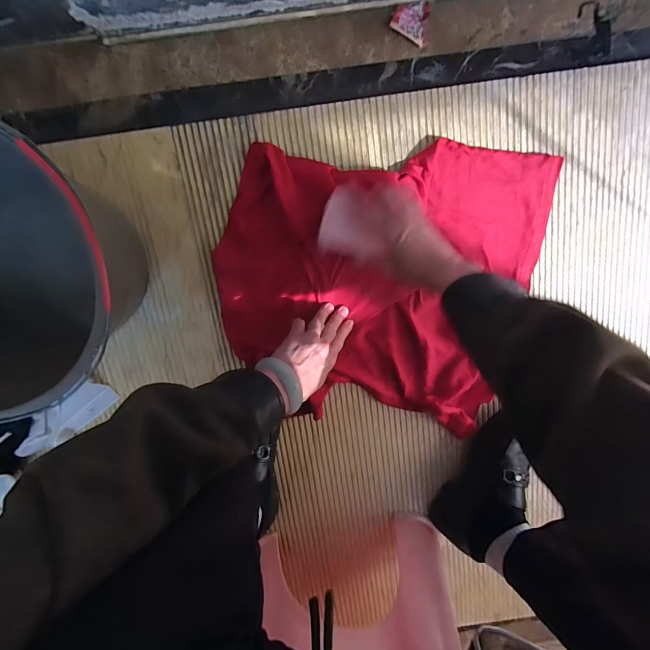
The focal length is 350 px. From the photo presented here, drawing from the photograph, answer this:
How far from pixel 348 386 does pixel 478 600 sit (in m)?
0.475

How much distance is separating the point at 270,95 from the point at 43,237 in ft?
1.218

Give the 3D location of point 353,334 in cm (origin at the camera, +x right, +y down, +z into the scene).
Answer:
(4.0, 1.3, 47.9)

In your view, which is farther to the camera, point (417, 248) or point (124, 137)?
point (124, 137)

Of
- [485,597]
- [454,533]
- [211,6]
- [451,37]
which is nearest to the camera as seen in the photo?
[211,6]

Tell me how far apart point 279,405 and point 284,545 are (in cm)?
35.7

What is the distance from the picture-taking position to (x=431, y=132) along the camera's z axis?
17.48 inches

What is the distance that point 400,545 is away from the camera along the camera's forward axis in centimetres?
51.3

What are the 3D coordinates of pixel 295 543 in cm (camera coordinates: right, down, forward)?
(-4.8, 35.9, 56.7)

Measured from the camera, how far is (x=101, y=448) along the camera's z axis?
0.727ft

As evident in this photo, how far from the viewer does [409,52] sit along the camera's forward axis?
44.1cm

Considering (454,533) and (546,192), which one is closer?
(546,192)

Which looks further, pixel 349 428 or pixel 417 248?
pixel 349 428

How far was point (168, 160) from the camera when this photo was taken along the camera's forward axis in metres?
0.433

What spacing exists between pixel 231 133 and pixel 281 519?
22.18 inches

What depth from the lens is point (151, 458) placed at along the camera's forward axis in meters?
0.241

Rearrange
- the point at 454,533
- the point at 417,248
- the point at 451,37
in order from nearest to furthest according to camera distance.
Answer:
the point at 417,248 → the point at 451,37 → the point at 454,533

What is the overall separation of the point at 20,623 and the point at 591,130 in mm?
681

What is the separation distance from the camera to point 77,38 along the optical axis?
1.386ft

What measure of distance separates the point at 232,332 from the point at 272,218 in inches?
6.28

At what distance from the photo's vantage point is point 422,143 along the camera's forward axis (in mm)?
445

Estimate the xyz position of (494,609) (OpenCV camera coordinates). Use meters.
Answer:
(0.302, 0.508, 0.617)

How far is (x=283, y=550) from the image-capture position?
56.5 cm
